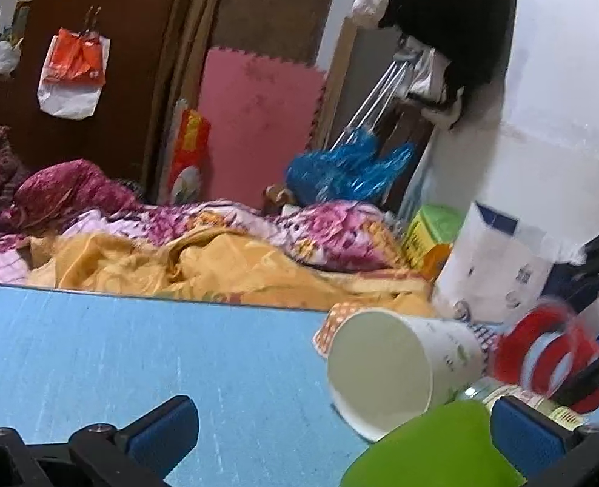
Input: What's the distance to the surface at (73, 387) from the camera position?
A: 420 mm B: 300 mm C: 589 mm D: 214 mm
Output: D
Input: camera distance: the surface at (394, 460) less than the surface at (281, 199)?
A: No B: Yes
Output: B
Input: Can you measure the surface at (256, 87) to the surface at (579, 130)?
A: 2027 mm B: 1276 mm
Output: A
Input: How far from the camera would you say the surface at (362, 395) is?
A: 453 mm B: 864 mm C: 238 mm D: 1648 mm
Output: C
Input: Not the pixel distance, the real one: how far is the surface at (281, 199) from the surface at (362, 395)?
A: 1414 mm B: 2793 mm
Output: A
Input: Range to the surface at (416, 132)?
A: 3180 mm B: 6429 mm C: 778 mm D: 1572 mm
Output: D
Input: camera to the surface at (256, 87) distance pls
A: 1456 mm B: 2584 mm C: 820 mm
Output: B
